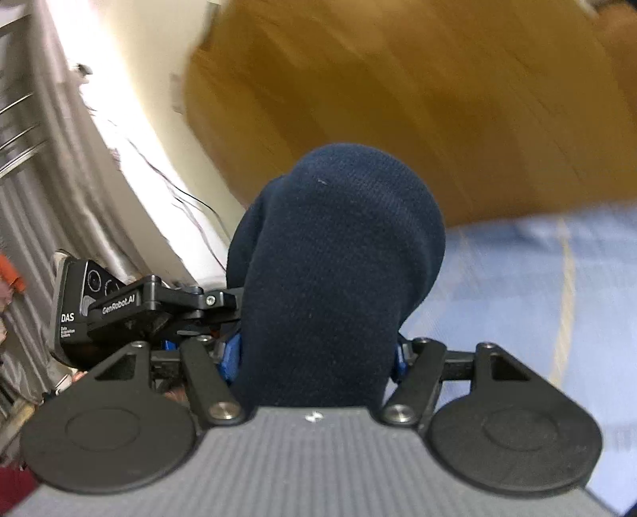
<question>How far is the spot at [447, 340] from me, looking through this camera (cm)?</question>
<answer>29.3cm</answer>
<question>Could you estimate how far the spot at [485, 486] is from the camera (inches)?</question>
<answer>1.4in</answer>
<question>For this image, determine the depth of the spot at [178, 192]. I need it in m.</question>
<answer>0.830m</answer>
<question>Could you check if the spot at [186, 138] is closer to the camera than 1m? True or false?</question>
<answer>True</answer>
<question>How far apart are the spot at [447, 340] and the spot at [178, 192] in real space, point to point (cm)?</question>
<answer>85.8cm</answer>
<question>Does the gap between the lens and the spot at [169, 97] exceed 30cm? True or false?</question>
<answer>True</answer>
